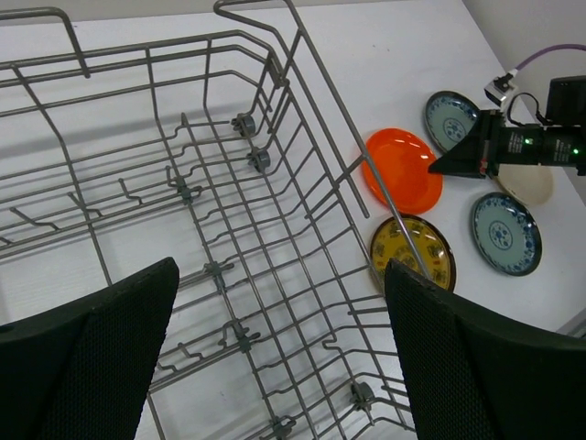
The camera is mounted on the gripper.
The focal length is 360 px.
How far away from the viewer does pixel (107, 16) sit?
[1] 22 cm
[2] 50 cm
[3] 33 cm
2

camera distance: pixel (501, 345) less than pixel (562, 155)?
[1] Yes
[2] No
1

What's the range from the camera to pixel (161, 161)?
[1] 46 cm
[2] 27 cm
1

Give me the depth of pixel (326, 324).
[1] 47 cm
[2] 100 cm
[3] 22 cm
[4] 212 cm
1

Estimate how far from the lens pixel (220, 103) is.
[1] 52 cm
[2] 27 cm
1

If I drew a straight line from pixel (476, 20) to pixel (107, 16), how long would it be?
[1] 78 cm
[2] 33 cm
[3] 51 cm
1

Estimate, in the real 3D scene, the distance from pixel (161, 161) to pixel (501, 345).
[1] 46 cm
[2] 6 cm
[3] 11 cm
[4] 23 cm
1

